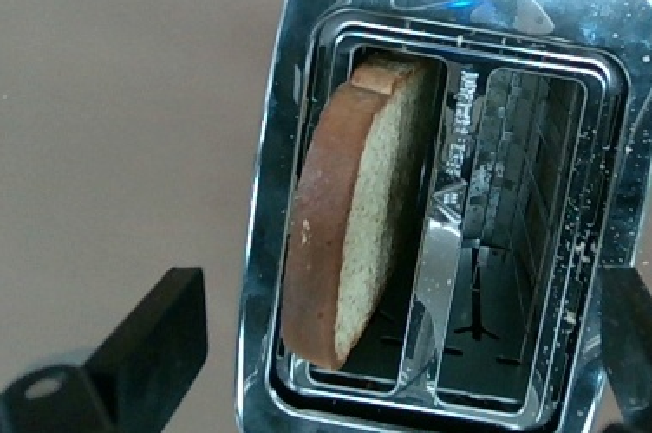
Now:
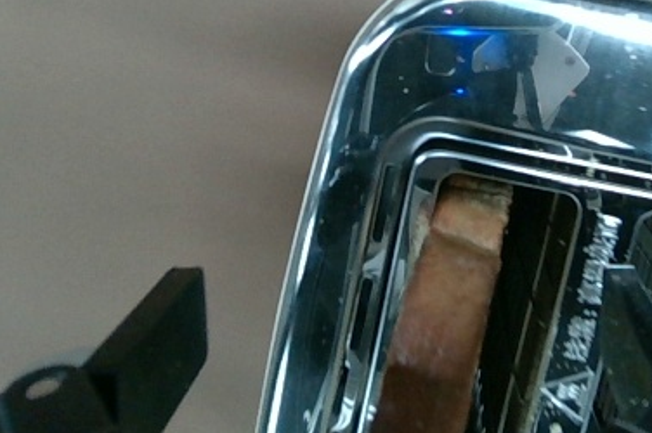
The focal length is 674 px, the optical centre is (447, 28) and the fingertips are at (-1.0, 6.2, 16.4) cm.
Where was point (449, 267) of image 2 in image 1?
[353, 97]
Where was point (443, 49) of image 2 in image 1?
out of view
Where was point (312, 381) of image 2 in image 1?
[277, 192]
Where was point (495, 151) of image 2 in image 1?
[391, 32]
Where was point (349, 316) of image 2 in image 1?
[298, 146]
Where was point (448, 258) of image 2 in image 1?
[353, 94]
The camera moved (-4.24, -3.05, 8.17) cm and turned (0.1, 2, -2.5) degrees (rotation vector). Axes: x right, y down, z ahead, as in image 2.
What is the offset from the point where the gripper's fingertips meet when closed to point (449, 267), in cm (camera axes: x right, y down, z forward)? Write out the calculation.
Same point in image 1: (353, 97)
Lens distortion: small
Corrected for the turn = (353, 97) rotated by (-0.1, -2, 2.5) degrees = (326, 94)
Parallax in y = 94 - 267 = -173 px
Pixels from centre = 94 - 28 = 66 px
Depth = (focal length * move down - pixels from centre * move ahead) / parallax = (674 * (-3.05) - 66 * 8.17) / (-173) = (-2055.7 - 539.22) / (-173) = -2594.92 / (-173) = 15.0 cm
Right of the camera = (x - centre x) * depth / focal length = (449 - 447) * 15.0 / 674 = 0.0 cm
Down from the camera = (y - centre y) * depth / focal length = (267 - 28) * 15.0 / 674 = 5.3 cm
From the fingertips = (right, down, depth) - fingertips = (0.0, 5.3, 15.0) - (-1.0, 6.2, 16.4) = (1.0, -0.9, -1.4) cm
Between the fingers? yes
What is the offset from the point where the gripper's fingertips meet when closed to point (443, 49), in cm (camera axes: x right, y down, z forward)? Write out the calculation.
Same point in image 1: out of view, so can't triangulate
Depth: about 16.3 cm
Right of the camera = (x - centre x) * depth / focal length = (443 - 447) * 16.3 / 674 = -0.1 cm
Down from the camera = (y - centre y) * depth / focal length = (49 - 28) * 16.3 / 674 = 0.5 cm
From the fingertips = (right, down, depth) - fingertips = (-0.1, 0.5, 16.3) - (-1.0, 6.2, 16.4) = (0.9, -5.7, -0.1) cm
Between the fingers? no
